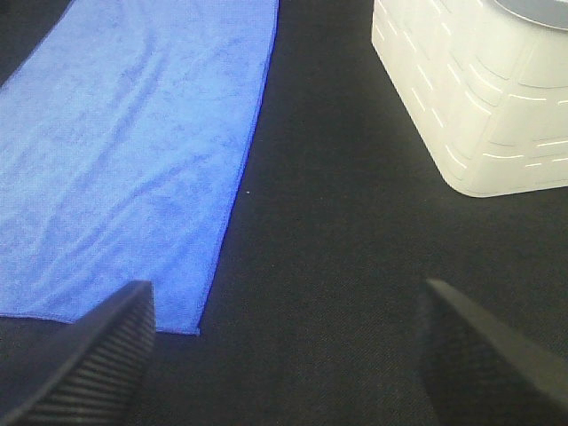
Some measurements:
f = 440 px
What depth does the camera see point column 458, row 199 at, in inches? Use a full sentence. The camera is separated from point column 458, row 199 by 16.6 inches.
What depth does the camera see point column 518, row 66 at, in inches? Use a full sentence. The camera is separated from point column 518, row 66 by 11.9 inches.
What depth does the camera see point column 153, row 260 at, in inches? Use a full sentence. The camera is separated from point column 153, row 260 by 15.4 inches.
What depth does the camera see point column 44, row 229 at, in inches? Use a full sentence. The camera is separated from point column 44, row 229 by 16.1 inches.
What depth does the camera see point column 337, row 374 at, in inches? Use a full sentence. The camera is separated from point column 337, row 374 by 13.1 inches.
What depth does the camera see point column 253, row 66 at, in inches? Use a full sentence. The camera is separated from point column 253, row 66 by 21.2 inches.
